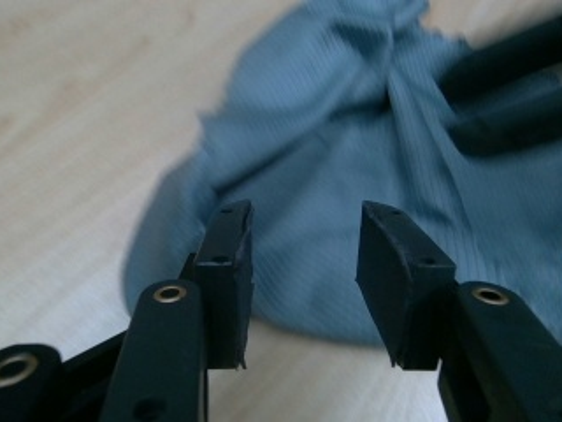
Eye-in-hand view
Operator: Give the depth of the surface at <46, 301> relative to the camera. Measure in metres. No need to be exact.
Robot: 0.14 metres
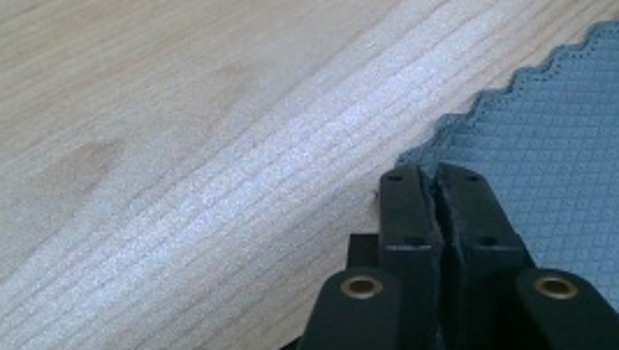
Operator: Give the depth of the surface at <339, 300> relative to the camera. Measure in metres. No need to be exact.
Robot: 0.07 metres
